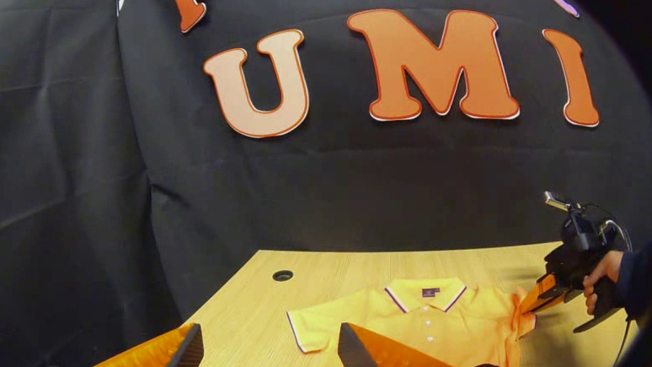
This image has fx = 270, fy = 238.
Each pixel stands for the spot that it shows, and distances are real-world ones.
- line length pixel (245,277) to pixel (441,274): 52.2 centimeters
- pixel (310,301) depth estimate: 55.2 centimeters
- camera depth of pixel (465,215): 66.5 centimeters
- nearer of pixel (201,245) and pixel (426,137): pixel (426,137)
